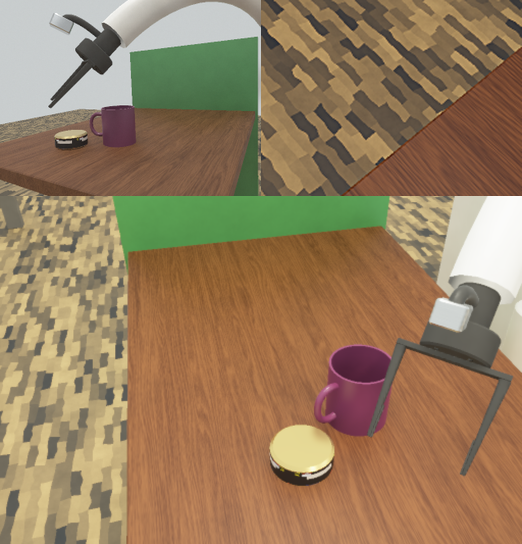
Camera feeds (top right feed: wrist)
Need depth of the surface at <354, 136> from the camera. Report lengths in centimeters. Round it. 98 cm
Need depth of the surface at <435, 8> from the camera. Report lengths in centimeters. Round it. 120 cm
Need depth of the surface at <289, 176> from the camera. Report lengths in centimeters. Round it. 93 cm
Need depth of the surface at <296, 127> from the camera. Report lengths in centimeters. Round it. 99 cm
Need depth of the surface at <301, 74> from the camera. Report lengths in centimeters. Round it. 107 cm
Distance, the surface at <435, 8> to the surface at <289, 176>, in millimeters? 688 mm
